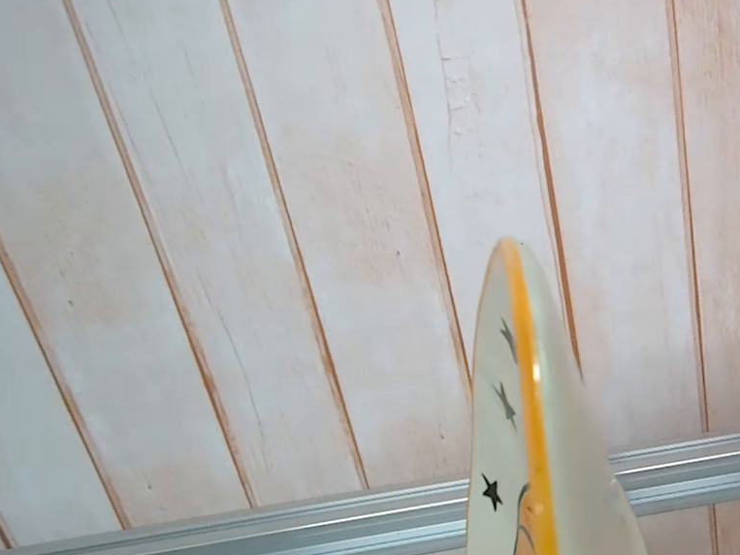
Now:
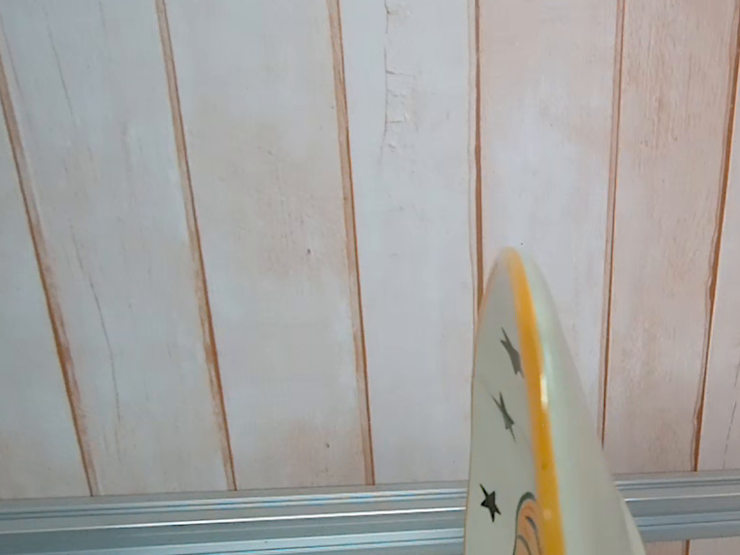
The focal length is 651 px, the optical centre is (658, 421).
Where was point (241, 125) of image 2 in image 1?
[321, 142]
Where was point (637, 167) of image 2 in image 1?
[704, 102]
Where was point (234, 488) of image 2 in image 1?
[367, 487]
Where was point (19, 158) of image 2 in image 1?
[146, 213]
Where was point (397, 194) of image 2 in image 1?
[470, 180]
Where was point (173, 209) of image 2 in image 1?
[276, 234]
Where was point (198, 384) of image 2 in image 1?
[323, 395]
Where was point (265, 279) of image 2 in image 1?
[364, 287]
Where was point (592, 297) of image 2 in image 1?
[674, 250]
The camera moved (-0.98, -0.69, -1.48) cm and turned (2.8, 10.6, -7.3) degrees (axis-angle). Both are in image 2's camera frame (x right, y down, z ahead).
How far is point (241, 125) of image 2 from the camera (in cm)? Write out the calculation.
Match in image 1: (321, 142)
Lens distortion: small, but non-square pixels can throw off triangulation
Estimated depth ≈ 32.3 cm
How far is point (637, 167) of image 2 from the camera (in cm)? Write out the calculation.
Match in image 1: (704, 102)
Lens distortion: small, but non-square pixels can throw off triangulation
Estimated depth ≈ 37.3 cm
